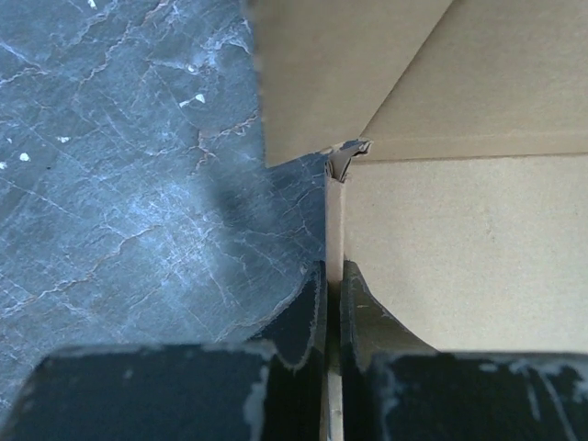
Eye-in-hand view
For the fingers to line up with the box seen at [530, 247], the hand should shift 7.7 centimeters right.
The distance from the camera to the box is 15.6 centimeters.
